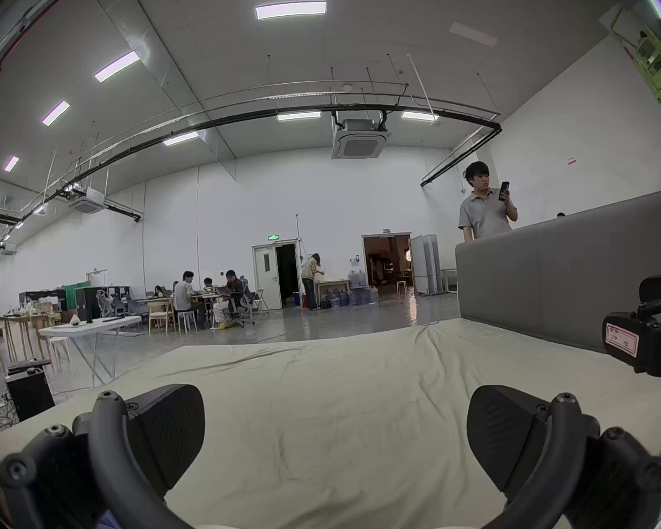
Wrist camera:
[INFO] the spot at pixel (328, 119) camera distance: 6.09 meters
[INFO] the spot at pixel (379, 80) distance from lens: 4.38 meters
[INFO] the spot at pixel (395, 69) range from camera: 4.03 meters
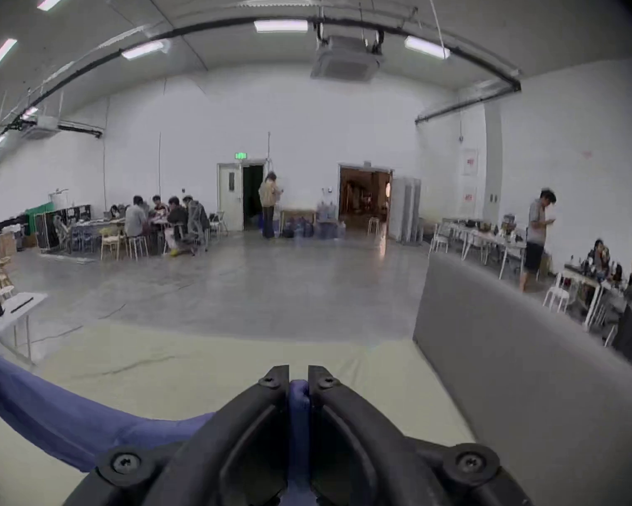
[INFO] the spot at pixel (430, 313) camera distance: 1.00 meters
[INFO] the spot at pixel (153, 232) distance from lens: 4.20 meters
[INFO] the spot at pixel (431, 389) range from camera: 0.79 meters
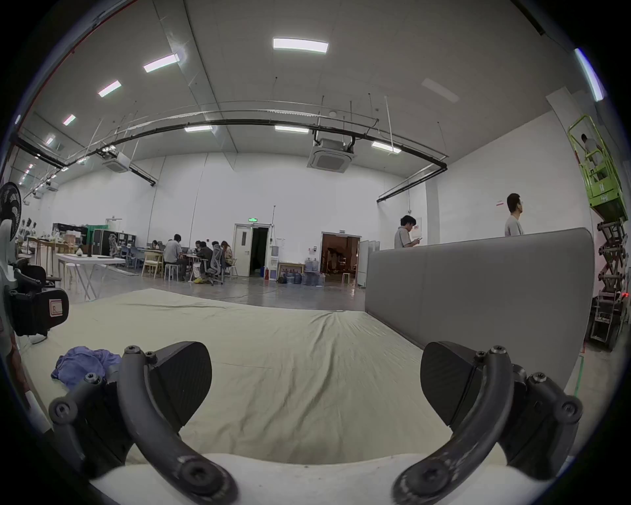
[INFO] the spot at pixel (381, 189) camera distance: 8.11 meters
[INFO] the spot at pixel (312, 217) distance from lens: 7.56 meters
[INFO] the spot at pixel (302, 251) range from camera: 7.43 meters
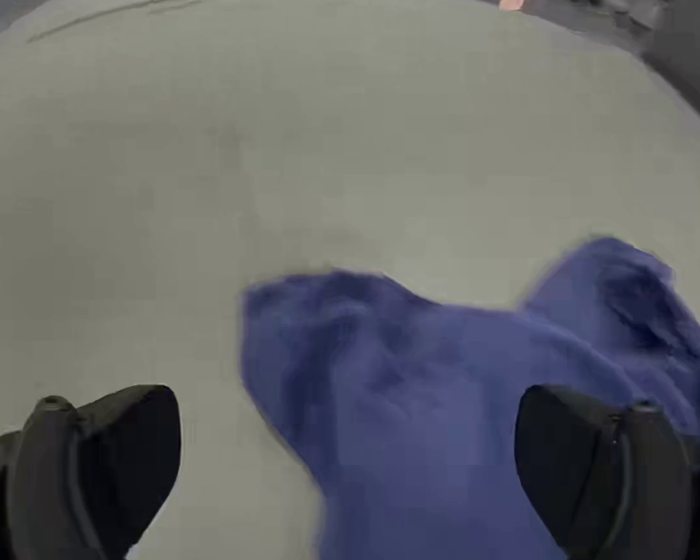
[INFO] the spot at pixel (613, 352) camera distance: 0.26 meters
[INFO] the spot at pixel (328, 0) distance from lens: 0.62 meters
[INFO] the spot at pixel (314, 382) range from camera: 0.22 meters
